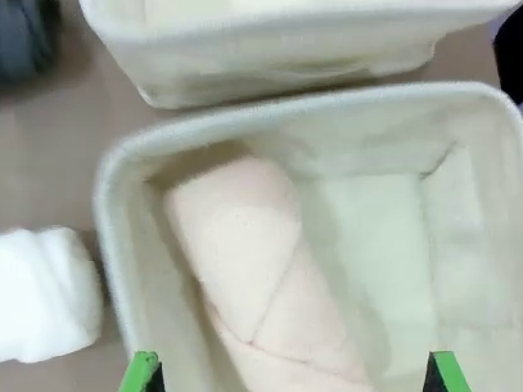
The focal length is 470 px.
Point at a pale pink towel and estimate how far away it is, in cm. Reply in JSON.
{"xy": [234, 217], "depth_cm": 24.3}
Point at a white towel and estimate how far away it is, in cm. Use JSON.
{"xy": [14, 294], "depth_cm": 23.8}
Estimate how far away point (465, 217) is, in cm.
30.7
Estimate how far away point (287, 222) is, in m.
0.252
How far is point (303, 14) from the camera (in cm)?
18.2
